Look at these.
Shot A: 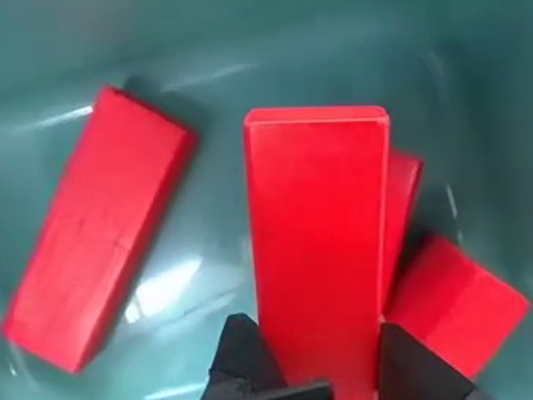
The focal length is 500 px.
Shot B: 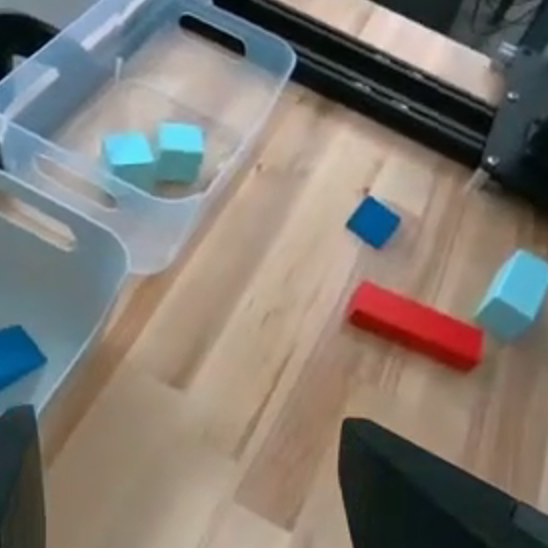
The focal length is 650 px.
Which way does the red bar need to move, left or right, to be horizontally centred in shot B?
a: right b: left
b
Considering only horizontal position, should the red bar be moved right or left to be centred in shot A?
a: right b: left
a
